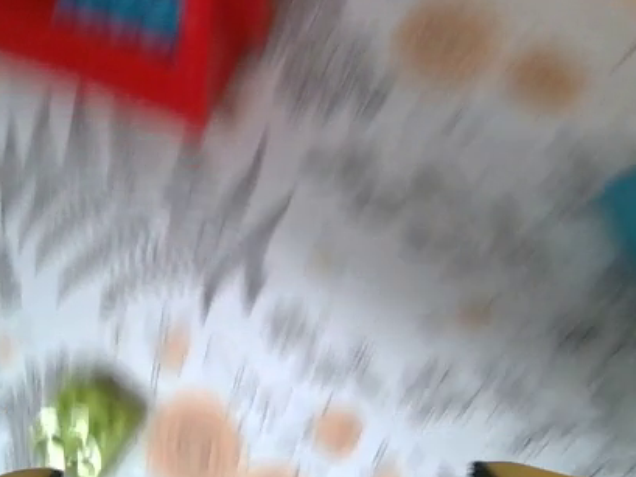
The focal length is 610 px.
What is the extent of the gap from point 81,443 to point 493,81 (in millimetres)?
217

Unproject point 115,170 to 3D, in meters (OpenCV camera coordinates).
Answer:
(-0.089, -0.030, 0.263)

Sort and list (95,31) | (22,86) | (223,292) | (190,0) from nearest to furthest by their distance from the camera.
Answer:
(190,0), (95,31), (223,292), (22,86)

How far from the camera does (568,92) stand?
0.824ft

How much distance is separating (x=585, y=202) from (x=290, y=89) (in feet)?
0.41

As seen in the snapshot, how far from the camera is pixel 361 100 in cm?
25.8

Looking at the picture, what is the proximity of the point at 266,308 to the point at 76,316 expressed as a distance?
3.28 inches

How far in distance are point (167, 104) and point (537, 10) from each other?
144mm

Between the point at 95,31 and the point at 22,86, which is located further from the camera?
the point at 22,86

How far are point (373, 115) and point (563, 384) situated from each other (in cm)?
12.8

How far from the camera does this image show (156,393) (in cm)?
24.4

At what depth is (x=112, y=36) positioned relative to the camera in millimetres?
224

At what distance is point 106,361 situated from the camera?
0.813ft

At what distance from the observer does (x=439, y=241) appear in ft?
0.80

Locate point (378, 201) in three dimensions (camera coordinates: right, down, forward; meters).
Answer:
(0.024, -0.015, 0.250)

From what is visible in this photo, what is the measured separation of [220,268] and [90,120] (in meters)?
0.09

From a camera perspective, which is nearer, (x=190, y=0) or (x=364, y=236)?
(x=190, y=0)

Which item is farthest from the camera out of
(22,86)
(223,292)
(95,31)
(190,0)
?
(22,86)

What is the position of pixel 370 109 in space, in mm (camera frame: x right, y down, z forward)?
(21, -53, 257)

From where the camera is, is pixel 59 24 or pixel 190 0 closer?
pixel 190 0

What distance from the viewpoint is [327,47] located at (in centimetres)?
26.4

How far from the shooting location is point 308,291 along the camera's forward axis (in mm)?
246

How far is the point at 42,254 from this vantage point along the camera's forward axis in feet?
0.85
